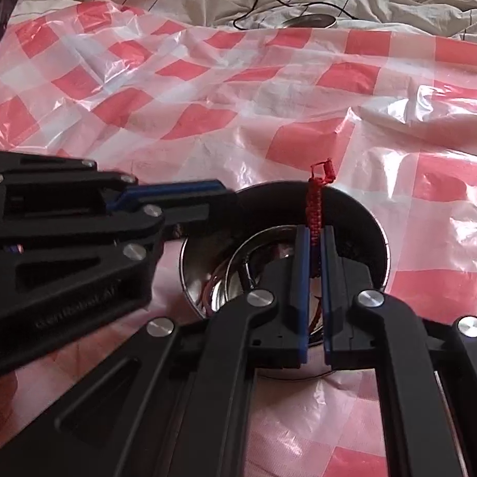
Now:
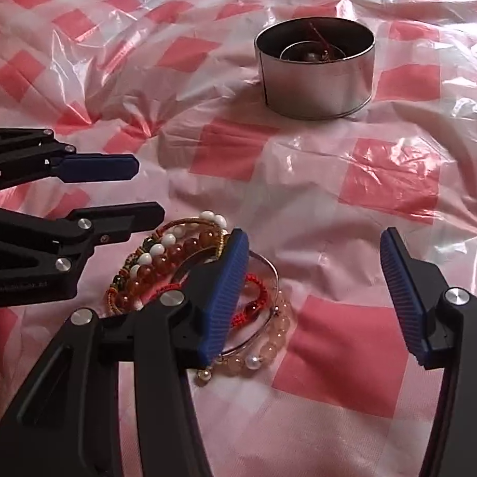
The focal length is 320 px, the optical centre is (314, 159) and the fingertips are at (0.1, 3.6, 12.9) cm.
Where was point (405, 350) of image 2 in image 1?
out of view
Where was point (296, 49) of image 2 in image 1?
[263, 237]
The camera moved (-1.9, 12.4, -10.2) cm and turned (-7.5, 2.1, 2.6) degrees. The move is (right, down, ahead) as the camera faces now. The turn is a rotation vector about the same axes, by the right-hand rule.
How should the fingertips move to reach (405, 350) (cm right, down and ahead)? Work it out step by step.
Match in image 1: out of view, so can't triangulate
Estimated depth ≈ 11.8 cm
Right of the camera ≈ 4.0 cm
Down from the camera ≈ 8.4 cm
From the fingertips = (right, down, depth) − fingertips = (4.0, 8.4, 11.8) − (0.1, 3.6, 12.9) = (3.9, 4.8, -1.1) cm
Between the fingers? no
